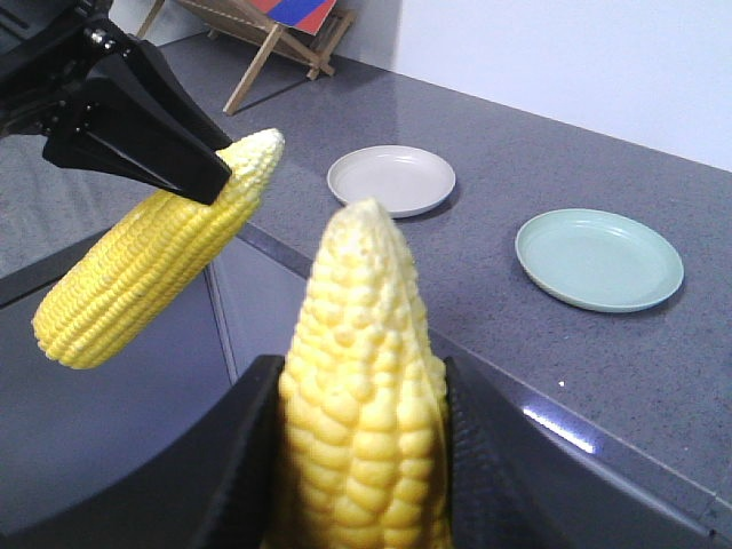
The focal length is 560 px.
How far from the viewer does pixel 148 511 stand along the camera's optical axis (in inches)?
2.53

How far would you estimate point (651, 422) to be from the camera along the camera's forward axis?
57.5cm

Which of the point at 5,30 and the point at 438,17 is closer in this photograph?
the point at 5,30

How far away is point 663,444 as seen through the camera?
21.90 inches

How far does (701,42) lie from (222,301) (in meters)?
0.891

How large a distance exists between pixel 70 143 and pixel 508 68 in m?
1.020

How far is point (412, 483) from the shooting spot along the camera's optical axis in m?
0.098

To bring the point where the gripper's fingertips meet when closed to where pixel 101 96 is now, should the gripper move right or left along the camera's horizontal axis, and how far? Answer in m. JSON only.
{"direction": "left", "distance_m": 0.117}

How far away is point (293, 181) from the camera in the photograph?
3.141ft

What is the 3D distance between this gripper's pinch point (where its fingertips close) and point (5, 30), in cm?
22.1

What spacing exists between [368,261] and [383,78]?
1.265 m

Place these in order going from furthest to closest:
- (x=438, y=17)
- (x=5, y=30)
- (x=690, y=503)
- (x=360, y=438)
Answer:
(x=438, y=17) > (x=690, y=503) > (x=5, y=30) > (x=360, y=438)

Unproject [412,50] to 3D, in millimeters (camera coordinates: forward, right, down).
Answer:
(1272, 99, -459)

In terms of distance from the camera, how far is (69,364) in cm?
31.5

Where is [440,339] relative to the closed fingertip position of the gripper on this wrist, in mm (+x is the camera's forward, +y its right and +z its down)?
(569, 89, 70)

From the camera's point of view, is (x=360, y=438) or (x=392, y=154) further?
(x=392, y=154)

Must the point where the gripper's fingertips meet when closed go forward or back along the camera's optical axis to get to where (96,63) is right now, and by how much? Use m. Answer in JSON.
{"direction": "forward", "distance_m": 0.126}

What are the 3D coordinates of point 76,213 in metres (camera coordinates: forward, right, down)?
(0.901, -0.459, -0.068)

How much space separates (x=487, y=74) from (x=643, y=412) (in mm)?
792

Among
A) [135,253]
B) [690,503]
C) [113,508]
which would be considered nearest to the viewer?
[113,508]

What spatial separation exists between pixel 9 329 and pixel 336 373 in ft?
2.893

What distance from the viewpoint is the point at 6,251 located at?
83.5 centimetres

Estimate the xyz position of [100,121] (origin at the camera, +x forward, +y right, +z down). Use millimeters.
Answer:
(260, -122, -61)

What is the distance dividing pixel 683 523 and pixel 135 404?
0.837 m

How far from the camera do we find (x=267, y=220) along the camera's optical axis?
2.890ft

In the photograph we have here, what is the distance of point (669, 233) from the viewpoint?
81.9 centimetres

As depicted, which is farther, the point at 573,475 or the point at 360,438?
the point at 360,438
